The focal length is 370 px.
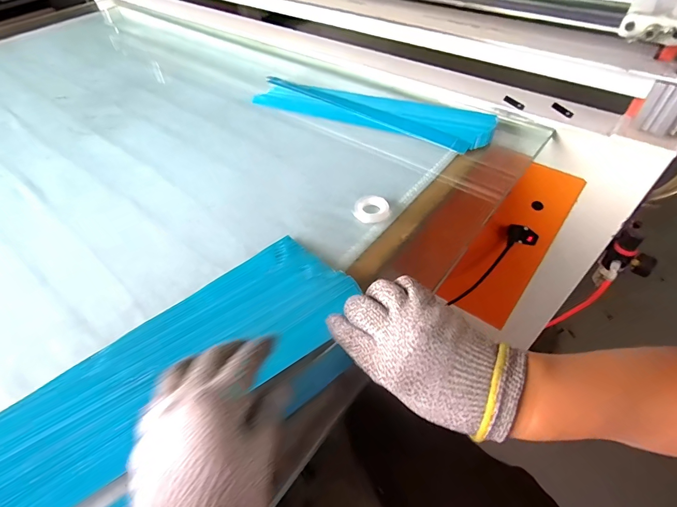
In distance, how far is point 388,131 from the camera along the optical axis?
598 mm

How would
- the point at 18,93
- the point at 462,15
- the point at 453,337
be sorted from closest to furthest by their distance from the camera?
the point at 453,337
the point at 462,15
the point at 18,93

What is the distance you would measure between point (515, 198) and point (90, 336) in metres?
0.701

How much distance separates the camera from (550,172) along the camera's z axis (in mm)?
641

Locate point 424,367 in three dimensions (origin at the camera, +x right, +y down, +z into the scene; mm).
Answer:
(55, 72, 237)

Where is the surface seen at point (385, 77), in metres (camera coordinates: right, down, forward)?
(0.096, -0.361, 0.762)

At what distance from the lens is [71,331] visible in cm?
38.1

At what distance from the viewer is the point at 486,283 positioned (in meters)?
0.899

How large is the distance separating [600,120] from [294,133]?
0.507 meters

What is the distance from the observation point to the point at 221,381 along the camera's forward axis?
0.221 m

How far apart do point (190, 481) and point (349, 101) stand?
604mm

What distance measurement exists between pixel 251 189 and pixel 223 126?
196 millimetres

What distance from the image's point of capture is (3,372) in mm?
354

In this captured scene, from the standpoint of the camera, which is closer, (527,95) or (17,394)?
(17,394)

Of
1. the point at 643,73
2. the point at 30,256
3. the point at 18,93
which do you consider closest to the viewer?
the point at 30,256

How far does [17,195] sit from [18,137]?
0.181 metres

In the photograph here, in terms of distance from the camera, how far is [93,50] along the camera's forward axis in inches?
34.33

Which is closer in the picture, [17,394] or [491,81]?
[17,394]

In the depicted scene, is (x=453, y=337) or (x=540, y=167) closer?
(x=453, y=337)

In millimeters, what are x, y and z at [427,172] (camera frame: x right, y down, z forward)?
(125, -114, 526)

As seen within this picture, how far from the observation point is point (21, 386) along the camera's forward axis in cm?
34.1

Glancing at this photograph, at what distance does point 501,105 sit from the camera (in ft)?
2.102

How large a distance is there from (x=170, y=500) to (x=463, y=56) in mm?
753
